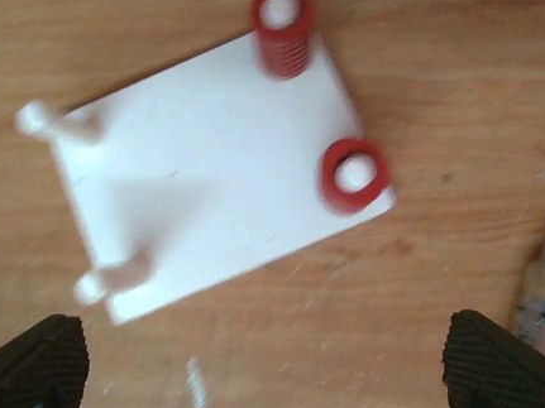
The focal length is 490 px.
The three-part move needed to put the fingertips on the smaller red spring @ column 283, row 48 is 7 mm to the right, 19 mm up and 159 mm forward.
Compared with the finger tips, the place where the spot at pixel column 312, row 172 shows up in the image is higher.
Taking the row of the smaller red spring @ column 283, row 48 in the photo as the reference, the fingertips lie below it.
